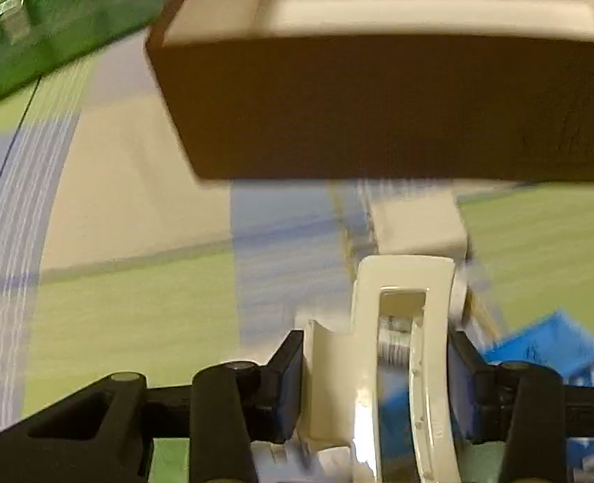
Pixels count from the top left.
Distance between the surface at (429, 441) and the surface at (564, 350) please
Roughly is fine. 131 mm
Of the surface at (229, 96) and the surface at (437, 393), which lies nearer to the camera? the surface at (437, 393)
distance from the surface at (286, 241) to the surface at (229, 96)? Roughly is fine. 96 mm
Find which of the surface at (377, 208) and the surface at (564, 350) lies farther from the camera. the surface at (377, 208)
please estimate depth for the surface at (295, 91)
Roughly is fine. 285 mm
How far is the surface at (286, 241) from where the picture was taken? Roughly is fine. 329 mm
Tell me the distance between the surface at (377, 208) and the surface at (295, 91). Roughly is fine. 82 mm
